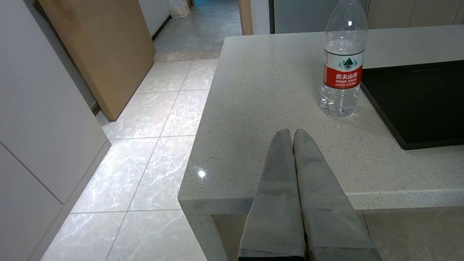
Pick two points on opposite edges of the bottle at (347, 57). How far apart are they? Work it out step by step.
True size ≈ 6.3 cm
Endpoints: (324, 56), (363, 59)
Size in pixels = √((363 - 324)² + (59 - 56)²) = 39 px
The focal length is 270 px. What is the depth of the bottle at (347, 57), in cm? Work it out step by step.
Distance from the camera = focal length · true size / size in pixels = 270 · 6.3 / 39 = 43.6 cm
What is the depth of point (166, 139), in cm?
188.3
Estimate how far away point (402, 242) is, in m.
1.163
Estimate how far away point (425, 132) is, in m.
0.463
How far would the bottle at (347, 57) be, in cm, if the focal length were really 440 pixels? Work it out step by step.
Distance from the camera = focal length · true size / size in pixels = 440 · 6.3 / 39 = 71.1 cm
